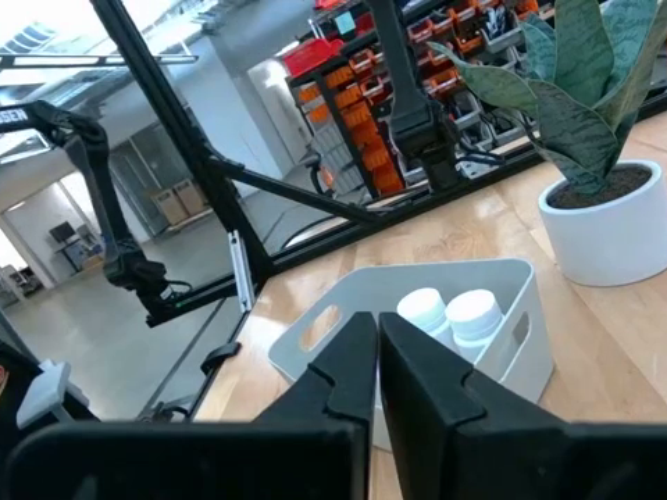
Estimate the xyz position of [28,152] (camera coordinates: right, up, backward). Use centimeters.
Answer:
(-316.5, 101.6, -455.5)

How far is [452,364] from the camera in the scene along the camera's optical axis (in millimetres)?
75

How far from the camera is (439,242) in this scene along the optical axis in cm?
63.5

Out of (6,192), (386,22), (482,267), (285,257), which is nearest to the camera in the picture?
(482,267)

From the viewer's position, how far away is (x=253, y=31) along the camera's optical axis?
15.752 feet

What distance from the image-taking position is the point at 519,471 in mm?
42

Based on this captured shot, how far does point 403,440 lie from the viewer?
80mm

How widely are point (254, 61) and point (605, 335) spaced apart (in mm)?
5166

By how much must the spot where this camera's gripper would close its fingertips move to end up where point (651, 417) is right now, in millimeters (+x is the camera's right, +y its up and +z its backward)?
(177, -79, -152)

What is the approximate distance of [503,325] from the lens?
279 mm

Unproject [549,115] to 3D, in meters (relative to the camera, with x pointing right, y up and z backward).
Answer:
(0.168, 0.104, -0.347)

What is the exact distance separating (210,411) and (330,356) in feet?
1.599

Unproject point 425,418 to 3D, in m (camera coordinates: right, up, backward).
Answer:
(0.014, -0.026, -0.067)

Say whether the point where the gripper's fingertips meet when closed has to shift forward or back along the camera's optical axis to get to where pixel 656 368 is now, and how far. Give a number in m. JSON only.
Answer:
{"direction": "forward", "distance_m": 0.179}

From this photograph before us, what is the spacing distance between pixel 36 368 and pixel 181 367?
65.68 inches

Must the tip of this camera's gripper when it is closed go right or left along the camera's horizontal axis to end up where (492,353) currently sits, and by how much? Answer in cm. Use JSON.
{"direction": "right", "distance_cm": 8.7}

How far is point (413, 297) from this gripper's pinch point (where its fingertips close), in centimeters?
26.2

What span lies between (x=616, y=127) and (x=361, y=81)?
2.981 m

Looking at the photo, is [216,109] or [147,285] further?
[216,109]

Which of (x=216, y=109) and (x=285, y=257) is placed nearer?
(x=285, y=257)

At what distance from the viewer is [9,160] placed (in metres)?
4.521

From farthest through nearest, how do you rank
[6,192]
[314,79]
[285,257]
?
[6,192] → [314,79] → [285,257]

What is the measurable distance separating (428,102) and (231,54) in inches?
189.54

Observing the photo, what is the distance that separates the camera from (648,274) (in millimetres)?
368

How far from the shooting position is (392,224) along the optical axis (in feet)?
2.618

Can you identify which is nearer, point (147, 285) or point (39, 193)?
point (147, 285)

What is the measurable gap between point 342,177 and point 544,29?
3187 mm
